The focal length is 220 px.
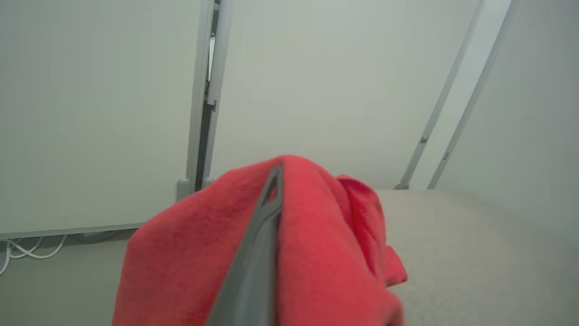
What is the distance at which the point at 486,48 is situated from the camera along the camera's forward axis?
95.9 centimetres

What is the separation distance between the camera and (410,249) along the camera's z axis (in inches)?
15.54

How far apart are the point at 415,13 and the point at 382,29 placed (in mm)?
180

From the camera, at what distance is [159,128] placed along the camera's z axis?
2.050 ft

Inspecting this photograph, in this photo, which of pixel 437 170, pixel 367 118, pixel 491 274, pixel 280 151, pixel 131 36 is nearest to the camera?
pixel 491 274

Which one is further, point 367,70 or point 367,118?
point 367,118

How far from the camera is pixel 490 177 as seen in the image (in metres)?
0.889

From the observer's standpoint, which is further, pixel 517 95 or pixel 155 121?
pixel 517 95

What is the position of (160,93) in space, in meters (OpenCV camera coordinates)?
(-0.342, -0.184, 0.592)

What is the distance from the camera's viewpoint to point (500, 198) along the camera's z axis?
2.728ft

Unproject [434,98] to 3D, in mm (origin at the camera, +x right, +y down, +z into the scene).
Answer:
(760, -324, 1125)

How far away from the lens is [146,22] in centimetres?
51.6

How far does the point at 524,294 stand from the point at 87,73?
0.983m

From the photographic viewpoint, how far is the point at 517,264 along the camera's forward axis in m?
0.418

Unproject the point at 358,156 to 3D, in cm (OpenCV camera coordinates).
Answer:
(33.9, -2.3, 105.0)

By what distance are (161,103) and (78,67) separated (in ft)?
0.619

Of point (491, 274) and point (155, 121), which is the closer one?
point (491, 274)

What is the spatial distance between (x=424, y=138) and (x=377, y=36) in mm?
687

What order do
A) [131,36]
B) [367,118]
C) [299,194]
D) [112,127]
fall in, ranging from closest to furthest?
[299,194] → [131,36] → [112,127] → [367,118]

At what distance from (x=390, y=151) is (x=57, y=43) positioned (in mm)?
1268

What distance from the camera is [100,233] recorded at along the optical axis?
70.9cm

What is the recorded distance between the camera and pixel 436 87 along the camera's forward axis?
109.5 cm

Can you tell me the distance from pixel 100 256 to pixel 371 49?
1149 mm
